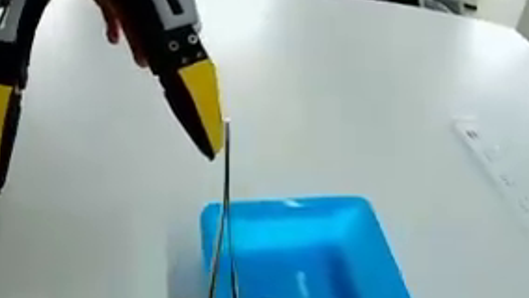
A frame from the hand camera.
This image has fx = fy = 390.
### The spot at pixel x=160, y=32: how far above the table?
The spot at pixel x=160, y=32 is 164 millimetres above the table.

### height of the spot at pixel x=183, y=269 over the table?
Measured up from the table, the spot at pixel x=183, y=269 is at 0 millimetres.

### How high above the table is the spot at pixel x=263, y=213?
Measured up from the table, the spot at pixel x=263, y=213 is at 45 millimetres.

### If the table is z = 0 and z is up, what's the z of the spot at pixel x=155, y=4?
The spot at pixel x=155, y=4 is 175 millimetres above the table.

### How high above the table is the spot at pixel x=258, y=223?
The spot at pixel x=258, y=223 is 37 millimetres above the table.

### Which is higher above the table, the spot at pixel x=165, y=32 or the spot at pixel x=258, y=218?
Of the spot at pixel x=165, y=32 and the spot at pixel x=258, y=218, the spot at pixel x=165, y=32 is higher.

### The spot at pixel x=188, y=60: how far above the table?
Measured up from the table, the spot at pixel x=188, y=60 is at 153 millimetres.

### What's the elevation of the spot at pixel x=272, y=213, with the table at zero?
Measured up from the table, the spot at pixel x=272, y=213 is at 45 millimetres.

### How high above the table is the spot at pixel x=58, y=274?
The spot at pixel x=58, y=274 is 0 millimetres above the table.

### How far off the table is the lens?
The camera is 249 millimetres above the table.

